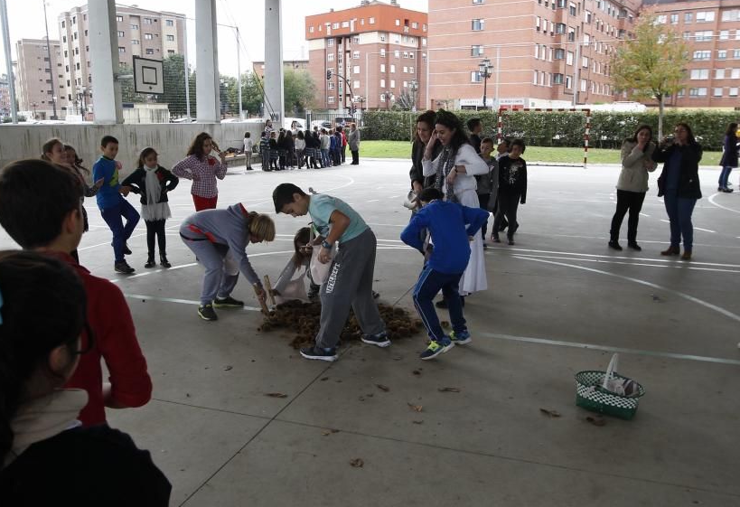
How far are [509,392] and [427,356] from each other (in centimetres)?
82

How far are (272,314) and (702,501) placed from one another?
3.94 m

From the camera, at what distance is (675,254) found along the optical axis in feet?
28.3

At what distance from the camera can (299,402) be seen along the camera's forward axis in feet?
13.6

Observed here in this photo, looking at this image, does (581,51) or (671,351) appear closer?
(671,351)

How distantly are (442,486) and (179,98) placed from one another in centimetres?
2310

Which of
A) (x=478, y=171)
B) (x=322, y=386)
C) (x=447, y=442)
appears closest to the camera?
(x=447, y=442)

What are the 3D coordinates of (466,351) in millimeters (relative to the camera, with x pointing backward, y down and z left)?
(-5049, 854, -850)

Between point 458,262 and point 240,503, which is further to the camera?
point 458,262

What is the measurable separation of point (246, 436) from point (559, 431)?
78.4 inches

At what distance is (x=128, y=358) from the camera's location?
2.00 m

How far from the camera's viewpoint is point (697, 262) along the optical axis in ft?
27.1

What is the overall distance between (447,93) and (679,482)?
64.1m

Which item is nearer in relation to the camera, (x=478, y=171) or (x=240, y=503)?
(x=240, y=503)

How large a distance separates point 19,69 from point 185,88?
754 centimetres

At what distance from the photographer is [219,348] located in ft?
17.0

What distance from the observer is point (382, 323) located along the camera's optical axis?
17.1 feet

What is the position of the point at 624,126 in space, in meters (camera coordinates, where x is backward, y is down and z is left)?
(-35.71, -8.02, -16.16)

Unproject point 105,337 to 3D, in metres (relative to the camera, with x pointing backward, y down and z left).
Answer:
(-1.96, 0.28, 0.87)

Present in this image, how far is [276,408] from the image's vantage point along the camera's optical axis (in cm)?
407

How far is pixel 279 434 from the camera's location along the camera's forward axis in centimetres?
372

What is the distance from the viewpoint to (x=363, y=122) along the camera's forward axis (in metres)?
49.1

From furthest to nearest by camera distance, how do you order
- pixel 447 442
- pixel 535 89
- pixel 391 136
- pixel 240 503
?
pixel 535 89 > pixel 391 136 > pixel 447 442 > pixel 240 503
